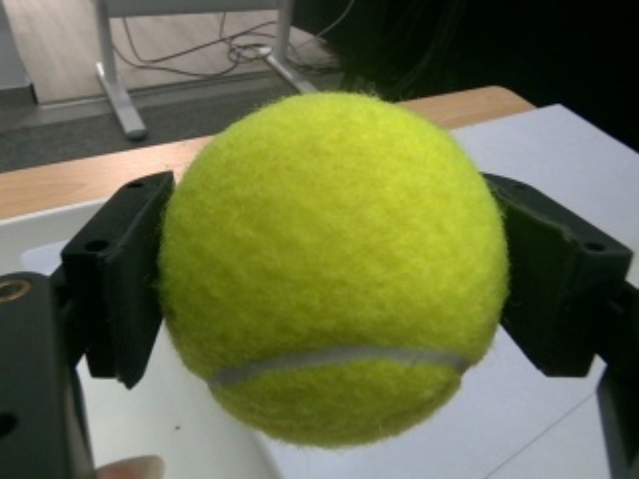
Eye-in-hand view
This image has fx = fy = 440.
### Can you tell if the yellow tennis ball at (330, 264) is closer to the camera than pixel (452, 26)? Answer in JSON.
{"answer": true}

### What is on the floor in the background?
Some loose cables are lying on the floor near a table's legs.

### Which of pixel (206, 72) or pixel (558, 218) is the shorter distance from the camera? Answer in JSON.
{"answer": "pixel (558, 218)"}

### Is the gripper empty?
No, the gripper is holding something.

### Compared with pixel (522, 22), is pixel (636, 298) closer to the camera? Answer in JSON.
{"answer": true}

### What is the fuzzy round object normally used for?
It is normally used for playing tennis.

